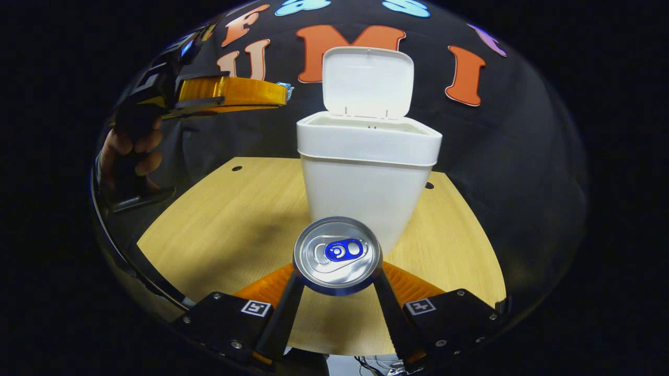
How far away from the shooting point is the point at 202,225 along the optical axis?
0.333 m

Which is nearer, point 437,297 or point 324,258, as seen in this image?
point 437,297

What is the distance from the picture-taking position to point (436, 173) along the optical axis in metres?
0.585

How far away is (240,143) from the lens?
62.3 cm

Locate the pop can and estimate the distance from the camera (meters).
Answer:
(337, 253), 0.109 meters

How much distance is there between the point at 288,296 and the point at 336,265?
41mm

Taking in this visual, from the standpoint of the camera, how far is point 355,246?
112mm

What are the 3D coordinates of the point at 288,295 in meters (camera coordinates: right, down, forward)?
(-0.030, 0.075, 0.084)

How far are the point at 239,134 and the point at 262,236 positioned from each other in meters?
0.535

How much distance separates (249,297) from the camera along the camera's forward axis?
0.243 ft

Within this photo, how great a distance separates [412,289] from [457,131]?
0.605 m

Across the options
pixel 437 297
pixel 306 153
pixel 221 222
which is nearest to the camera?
pixel 437 297

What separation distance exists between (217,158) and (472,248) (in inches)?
40.98

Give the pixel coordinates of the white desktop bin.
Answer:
[366,172]

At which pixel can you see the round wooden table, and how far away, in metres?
[225,220], 0.357 metres

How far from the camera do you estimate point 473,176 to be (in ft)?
1.676

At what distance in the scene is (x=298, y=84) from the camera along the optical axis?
1.322 ft

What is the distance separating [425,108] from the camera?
16.35 inches

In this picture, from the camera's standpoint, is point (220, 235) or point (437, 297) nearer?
point (437, 297)

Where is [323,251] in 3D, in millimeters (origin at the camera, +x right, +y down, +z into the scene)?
(-9, 47, 111)
